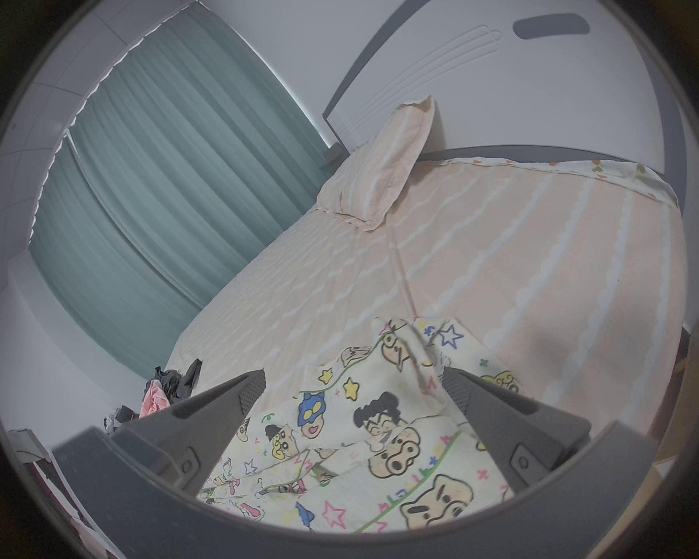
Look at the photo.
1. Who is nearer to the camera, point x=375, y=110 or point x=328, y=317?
Point x=328, y=317
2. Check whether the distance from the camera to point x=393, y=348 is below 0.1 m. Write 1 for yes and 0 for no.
0
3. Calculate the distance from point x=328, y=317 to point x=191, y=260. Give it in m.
1.609 m
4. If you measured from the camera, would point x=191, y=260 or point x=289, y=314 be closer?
Point x=289, y=314
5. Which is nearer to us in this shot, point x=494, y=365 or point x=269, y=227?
Point x=494, y=365
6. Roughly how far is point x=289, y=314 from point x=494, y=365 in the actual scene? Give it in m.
0.367 m
